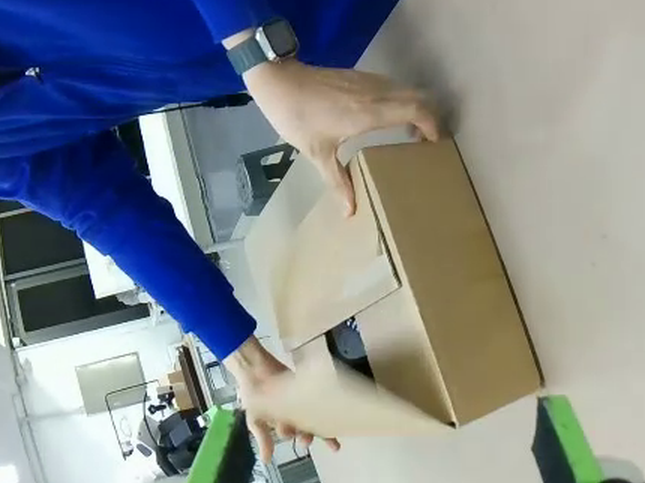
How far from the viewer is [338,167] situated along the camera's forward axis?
46.2 cm

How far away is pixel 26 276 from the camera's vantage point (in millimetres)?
5392

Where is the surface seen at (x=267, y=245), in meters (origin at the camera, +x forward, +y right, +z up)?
(1.059, -0.107, -0.007)

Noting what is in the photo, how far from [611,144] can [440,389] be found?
226 millimetres

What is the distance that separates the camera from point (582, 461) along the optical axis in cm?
10.0

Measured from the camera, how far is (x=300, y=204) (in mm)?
862

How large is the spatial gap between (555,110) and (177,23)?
372 mm

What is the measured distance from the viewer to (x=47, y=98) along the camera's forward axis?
52.1 centimetres

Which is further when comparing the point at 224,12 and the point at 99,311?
the point at 99,311

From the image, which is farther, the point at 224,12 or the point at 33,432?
the point at 33,432

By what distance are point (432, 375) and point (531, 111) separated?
223 millimetres

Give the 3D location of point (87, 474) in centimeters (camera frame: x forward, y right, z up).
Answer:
(482.2, -242.1, -231.7)

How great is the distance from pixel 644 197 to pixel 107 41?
1.630 feet

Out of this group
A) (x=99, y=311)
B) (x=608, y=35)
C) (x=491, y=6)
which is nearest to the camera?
(x=608, y=35)

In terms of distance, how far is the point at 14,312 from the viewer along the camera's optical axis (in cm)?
521.2

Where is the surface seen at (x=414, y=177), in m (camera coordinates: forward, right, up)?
(0.458, 0.078, 0.055)

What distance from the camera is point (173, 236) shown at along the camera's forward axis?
69.4cm

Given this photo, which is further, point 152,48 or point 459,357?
point 152,48

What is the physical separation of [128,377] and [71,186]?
5136 mm

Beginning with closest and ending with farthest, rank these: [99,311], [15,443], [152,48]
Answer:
1. [152,48]
2. [15,443]
3. [99,311]

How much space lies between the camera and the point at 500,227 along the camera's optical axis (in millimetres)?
462

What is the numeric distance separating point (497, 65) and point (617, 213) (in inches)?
6.32

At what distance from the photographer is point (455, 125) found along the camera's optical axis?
48.7 cm
